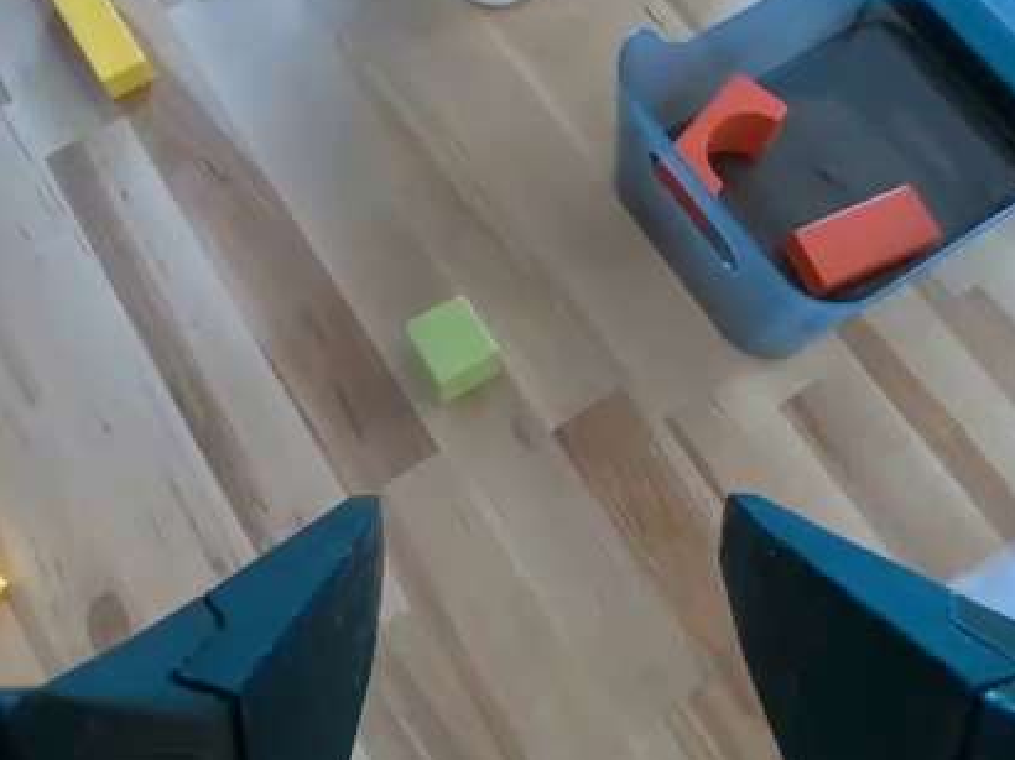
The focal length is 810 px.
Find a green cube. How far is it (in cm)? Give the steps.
Pixel: (451, 337)
Endpoints: (436, 307), (476, 386)
Size in pixels = sqrt((476 - 436)^2 + (386 - 307)^2) = 89 px
True size ≈ 3.8 cm
Depth = focal length * true size / size in pixels = 810 * 3.8 / 89 = 34.6 cm
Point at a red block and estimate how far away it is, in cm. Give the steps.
Pixel: (870, 238)
Endpoints: (796, 268), (929, 213)
Size in pixels = sqrt((929 - 796)^2 + (268 - 213)^2) = 144 px
True size ≈ 6.6 cm
Depth = focal length * true size / size in pixels = 810 * 6.6 / 144 = 37.1 cm
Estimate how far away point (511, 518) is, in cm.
34.0
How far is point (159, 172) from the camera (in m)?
0.390
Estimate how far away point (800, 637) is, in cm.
8.4
